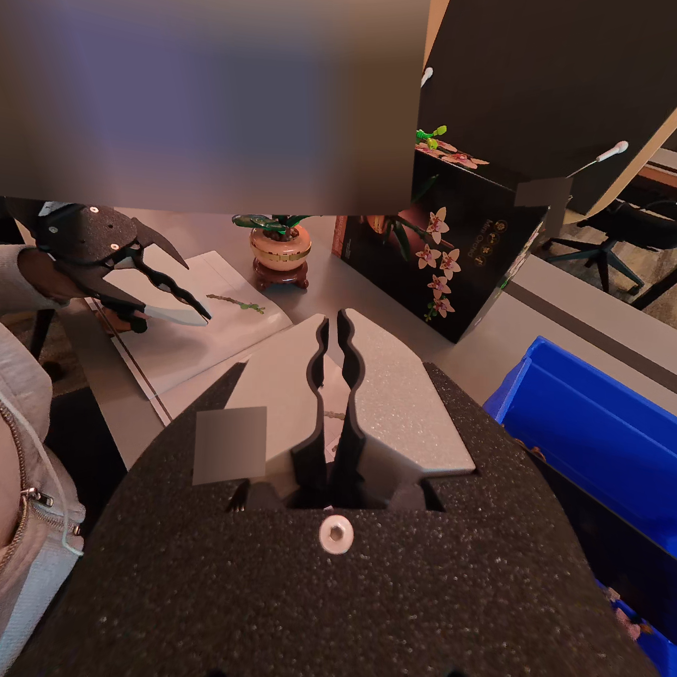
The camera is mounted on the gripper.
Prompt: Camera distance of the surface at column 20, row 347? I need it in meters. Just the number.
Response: 0.217

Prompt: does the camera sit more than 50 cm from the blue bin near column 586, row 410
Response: No.

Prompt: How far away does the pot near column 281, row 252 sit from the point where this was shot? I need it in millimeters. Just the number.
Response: 361

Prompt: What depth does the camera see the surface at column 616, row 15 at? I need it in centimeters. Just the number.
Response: 27.5

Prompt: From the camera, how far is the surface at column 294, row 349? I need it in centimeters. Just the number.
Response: 10.1

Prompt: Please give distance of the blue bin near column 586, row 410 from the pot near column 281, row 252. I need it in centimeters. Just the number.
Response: 35.7

